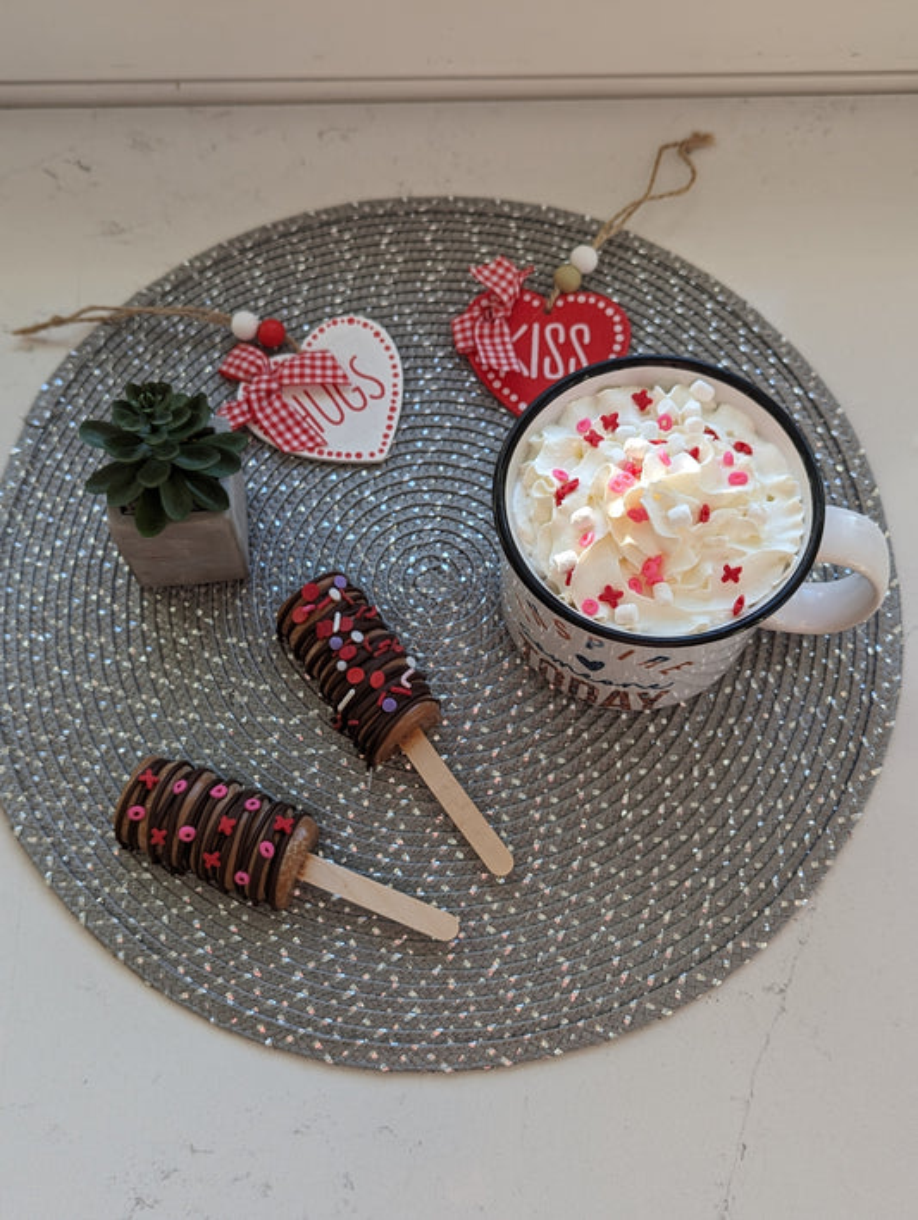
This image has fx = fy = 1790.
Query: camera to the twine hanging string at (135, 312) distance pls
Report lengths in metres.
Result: Approximately 0.765 metres
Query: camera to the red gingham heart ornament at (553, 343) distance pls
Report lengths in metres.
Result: Approximately 0.767 metres
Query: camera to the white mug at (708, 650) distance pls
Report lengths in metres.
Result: Approximately 0.648 metres
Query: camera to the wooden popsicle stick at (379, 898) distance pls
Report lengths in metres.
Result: Approximately 0.682 metres
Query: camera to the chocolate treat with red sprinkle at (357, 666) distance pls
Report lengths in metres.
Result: Approximately 0.694 metres
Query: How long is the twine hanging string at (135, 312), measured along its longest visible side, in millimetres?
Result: Approximately 118 millimetres
